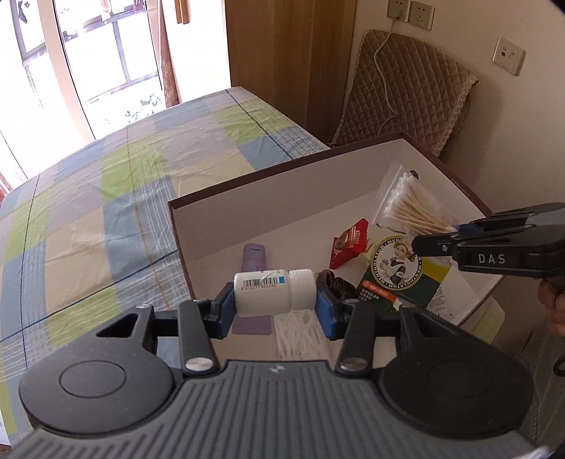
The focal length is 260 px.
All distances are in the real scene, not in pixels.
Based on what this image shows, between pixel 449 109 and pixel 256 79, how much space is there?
57.4 cm

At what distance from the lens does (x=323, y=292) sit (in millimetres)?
131

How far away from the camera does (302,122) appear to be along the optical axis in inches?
37.47

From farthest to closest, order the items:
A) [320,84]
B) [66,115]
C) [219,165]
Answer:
1. [66,115]
2. [320,84]
3. [219,165]

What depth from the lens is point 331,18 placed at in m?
0.67

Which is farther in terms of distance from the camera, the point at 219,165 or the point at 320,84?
the point at 320,84

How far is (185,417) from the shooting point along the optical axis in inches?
1.62

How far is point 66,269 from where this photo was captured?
0.33 m

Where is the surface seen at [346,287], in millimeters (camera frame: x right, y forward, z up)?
(80, 288, -71)

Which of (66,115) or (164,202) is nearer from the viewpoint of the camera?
(164,202)

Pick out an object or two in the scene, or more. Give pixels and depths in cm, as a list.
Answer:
- white bottle [274,291]: 13.7 cm
- box [247,180]: 28.5 cm

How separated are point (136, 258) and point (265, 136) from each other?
346mm

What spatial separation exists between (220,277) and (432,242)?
0.25 meters

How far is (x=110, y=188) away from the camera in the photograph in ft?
1.44

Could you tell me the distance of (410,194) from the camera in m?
0.22

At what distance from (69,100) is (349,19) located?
1.55m

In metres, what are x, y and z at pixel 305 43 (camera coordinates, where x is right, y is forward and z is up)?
(0.092, 0.699, 0.589)

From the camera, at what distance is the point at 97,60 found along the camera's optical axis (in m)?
1.88
